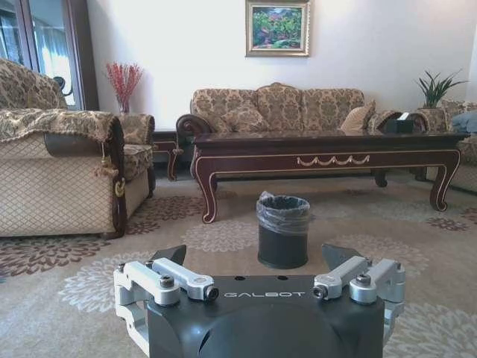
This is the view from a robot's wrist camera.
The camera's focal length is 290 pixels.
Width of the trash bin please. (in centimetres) My estimate is 20.5 centimeters.
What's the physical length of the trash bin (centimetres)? Around 33.9 centimeters, longest side.
